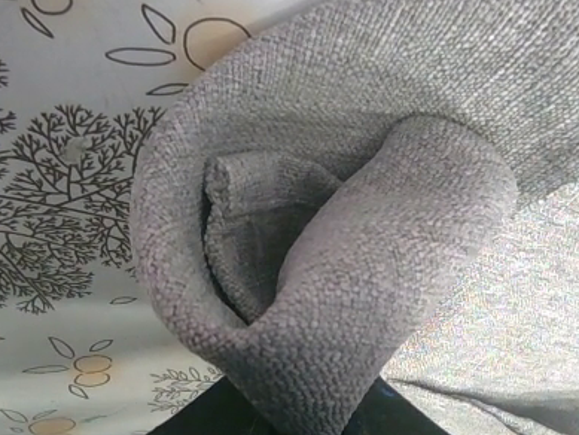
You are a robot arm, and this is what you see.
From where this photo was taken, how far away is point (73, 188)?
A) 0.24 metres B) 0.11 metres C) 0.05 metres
B
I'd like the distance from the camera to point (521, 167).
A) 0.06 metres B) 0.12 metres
B
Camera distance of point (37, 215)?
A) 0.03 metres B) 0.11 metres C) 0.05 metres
B
